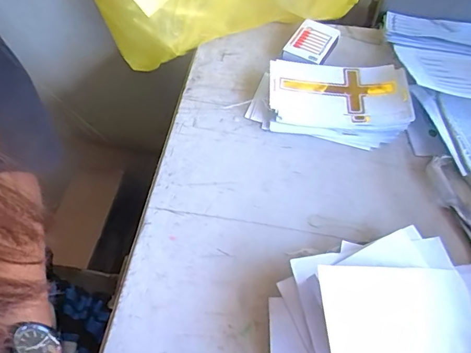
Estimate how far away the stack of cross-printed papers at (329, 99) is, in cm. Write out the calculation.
Edges: (247, 108), (415, 117)
Real size ≈ 14.1 cm
Apparent size = √((415 − 247)² + (117 − 108)²) = 168 px
Focal length ≈ 420 px
Depth = focal length × real size ÷ apparent size = 420 × 14.1 ÷ 168 = 35.2 cm
